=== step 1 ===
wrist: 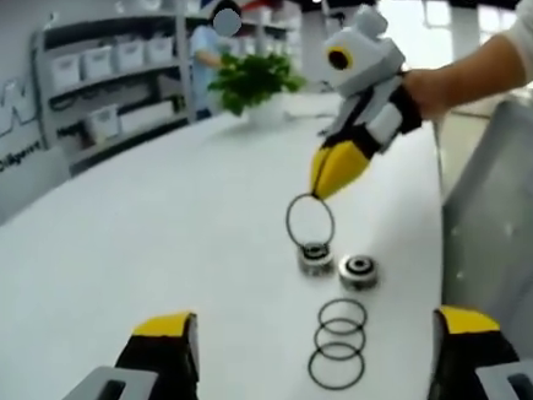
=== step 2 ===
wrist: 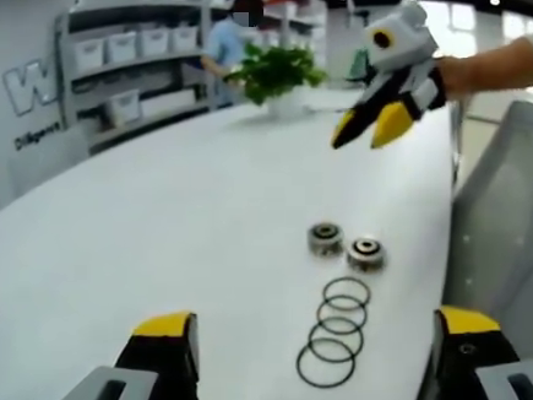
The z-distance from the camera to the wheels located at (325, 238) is 0.28m.
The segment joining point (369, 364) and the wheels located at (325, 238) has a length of 0.15m.
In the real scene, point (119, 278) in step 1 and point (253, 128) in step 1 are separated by 0.80m, point to point.
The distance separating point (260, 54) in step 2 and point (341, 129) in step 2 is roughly 0.78m.
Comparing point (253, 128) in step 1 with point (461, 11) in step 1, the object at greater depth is point (461, 11) in step 1.
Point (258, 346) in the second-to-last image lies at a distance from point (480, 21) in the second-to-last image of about 5.72m.
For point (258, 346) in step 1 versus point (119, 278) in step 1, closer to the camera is point (258, 346) in step 1.
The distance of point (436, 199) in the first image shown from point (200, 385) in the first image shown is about 0.41m.
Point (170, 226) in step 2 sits 0.37m from the camera.
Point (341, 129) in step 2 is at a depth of 0.26m.
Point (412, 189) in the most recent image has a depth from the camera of 0.38m.
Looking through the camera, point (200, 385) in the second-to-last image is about 0.17m away.
